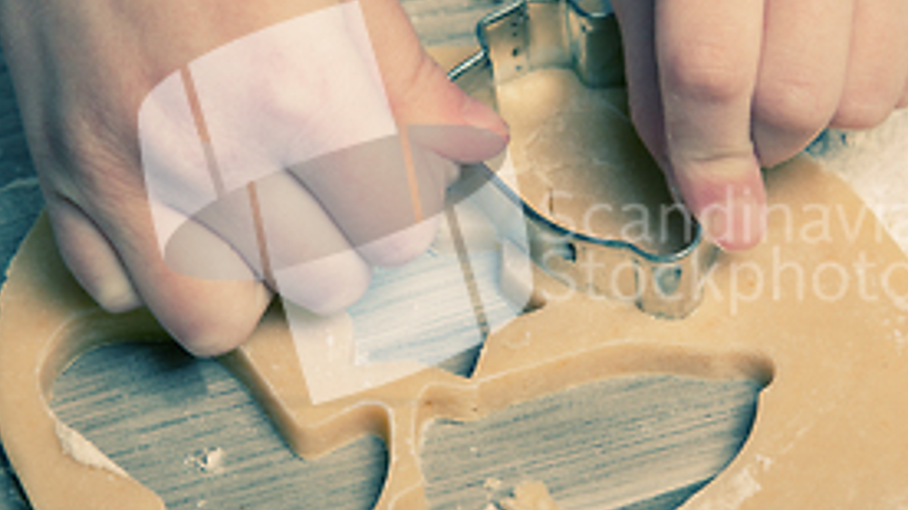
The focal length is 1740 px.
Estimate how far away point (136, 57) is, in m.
0.260
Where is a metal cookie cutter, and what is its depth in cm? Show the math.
Pixel: (597, 70)
Edge pixels: (514, 1), (653, 314)
Size in the image = √((653 - 514)² + (314 - 1)²) = 342 px
True size ≈ 5.8 cm
Distance from the camera = focal length × true size / size in the image = 1740 × 5.8 / 342 = 29.5 cm
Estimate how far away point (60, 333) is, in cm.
28.0
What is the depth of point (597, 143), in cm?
29.6
